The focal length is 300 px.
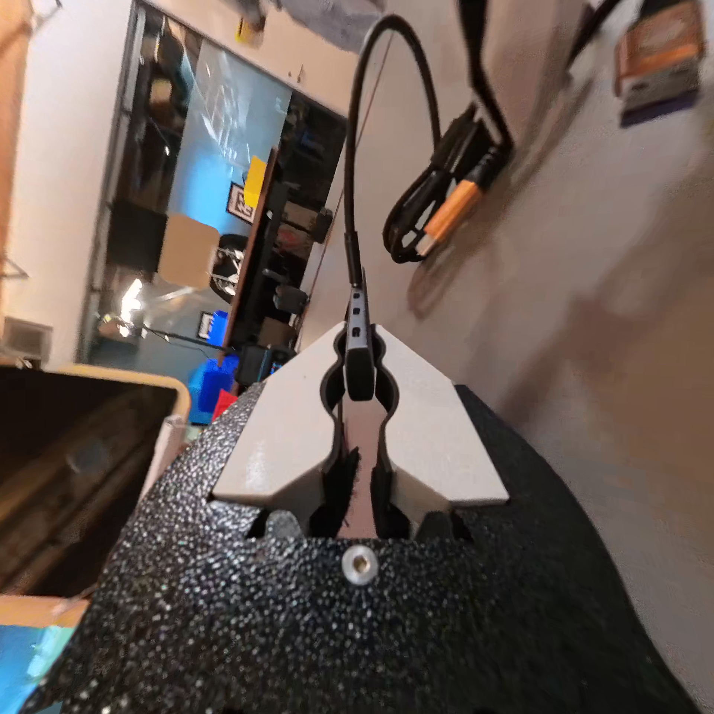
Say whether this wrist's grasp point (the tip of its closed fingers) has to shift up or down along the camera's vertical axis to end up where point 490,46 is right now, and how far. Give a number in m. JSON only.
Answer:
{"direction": "up", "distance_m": 0.062}

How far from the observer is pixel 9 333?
122.24 inches

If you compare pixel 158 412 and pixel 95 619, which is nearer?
pixel 95 619

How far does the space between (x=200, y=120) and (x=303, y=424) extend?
4353mm

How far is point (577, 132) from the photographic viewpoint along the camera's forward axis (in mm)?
119

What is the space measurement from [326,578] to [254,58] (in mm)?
4533

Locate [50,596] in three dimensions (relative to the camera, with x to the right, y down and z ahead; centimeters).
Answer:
(-40.1, 31.4, 39.2)

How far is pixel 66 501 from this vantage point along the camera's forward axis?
0.429m

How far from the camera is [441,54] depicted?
268 millimetres

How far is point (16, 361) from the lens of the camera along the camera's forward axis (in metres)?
3.149

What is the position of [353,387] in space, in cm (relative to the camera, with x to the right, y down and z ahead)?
(-0.1, 1.1, 10.3)

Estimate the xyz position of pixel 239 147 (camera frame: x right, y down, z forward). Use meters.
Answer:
(-1.321, -2.348, 3.363)

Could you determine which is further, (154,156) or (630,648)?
(154,156)

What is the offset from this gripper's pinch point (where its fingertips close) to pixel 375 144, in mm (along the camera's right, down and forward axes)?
(24, -270, 251)

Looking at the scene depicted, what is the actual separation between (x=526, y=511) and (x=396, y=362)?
0.189 ft

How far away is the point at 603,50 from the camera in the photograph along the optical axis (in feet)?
0.384

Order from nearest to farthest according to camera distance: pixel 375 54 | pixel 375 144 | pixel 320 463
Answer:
1. pixel 320 463
2. pixel 375 144
3. pixel 375 54

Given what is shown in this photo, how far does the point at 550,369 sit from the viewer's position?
0.104 meters

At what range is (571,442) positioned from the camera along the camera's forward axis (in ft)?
0.301

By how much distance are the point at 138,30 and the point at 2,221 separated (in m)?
2.235

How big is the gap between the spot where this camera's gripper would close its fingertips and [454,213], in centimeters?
6.8

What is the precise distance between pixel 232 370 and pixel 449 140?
197.5 cm

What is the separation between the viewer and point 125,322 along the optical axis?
1.514m

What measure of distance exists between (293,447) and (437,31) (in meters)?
0.416

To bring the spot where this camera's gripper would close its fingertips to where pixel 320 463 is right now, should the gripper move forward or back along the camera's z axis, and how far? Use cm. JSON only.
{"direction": "back", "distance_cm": 8.2}

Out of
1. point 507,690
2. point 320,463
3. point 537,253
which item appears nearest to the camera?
point 507,690

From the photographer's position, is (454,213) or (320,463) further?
(454,213)
